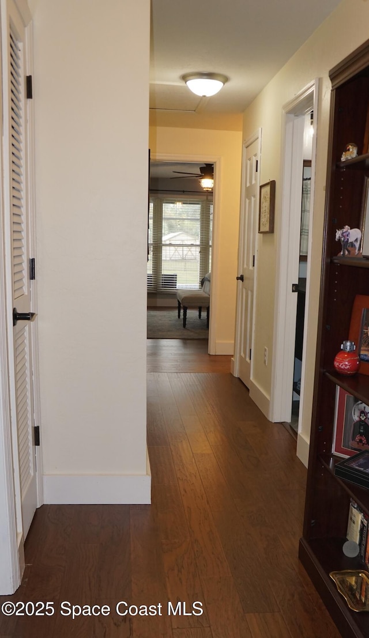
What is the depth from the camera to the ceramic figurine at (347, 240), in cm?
190.4
